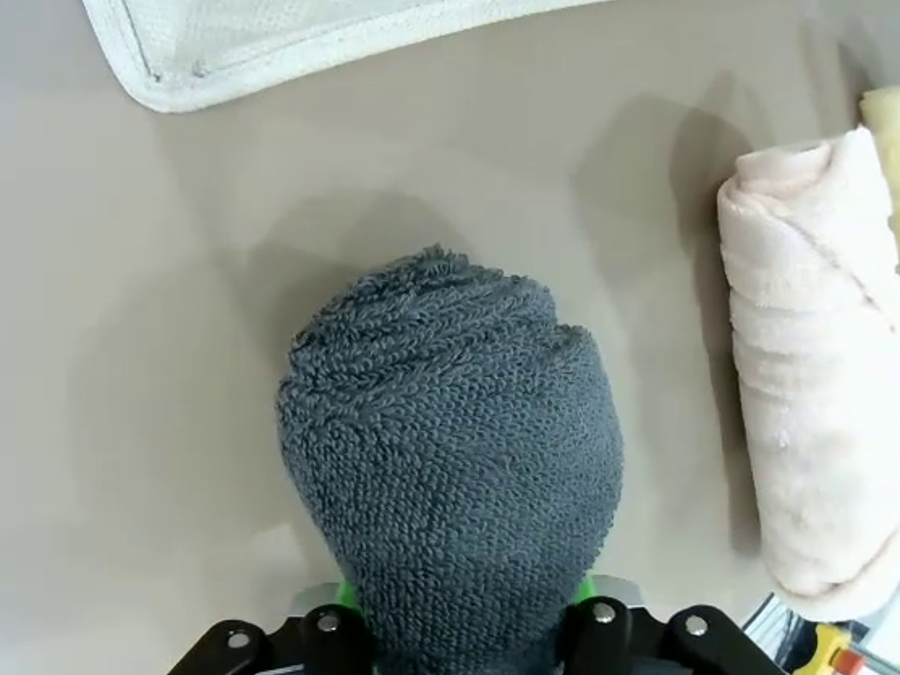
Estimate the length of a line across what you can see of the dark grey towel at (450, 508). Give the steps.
Real span ≈ 6.0 cm
Opposite edges: (335, 553), (620, 442)
Span in pixels = √((620 - 335)² + (553 - 442)²) = 306 px
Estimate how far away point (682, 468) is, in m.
0.225
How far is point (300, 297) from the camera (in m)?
0.146
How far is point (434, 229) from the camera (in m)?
0.159
